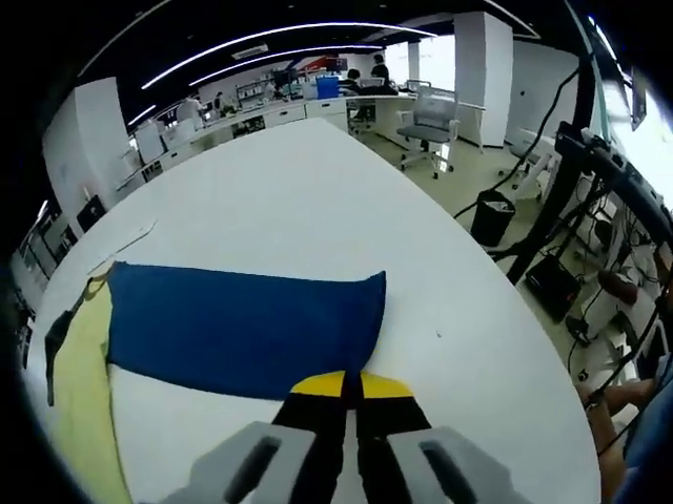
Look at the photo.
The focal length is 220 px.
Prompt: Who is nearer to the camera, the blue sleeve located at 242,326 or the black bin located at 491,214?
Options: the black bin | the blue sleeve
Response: the blue sleeve

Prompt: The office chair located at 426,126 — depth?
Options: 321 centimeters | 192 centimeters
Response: 192 centimeters

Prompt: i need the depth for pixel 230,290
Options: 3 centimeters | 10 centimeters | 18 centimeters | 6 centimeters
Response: 18 centimeters

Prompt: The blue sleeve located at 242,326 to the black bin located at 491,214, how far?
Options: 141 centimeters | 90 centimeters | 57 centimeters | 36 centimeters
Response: 141 centimeters

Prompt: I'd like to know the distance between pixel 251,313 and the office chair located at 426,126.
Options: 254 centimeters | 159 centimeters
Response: 254 centimeters

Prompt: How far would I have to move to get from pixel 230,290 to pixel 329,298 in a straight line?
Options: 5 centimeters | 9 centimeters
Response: 9 centimeters

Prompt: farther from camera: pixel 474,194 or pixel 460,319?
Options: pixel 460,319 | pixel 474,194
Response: pixel 474,194

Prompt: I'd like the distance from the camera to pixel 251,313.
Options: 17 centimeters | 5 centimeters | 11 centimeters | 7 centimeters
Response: 17 centimeters

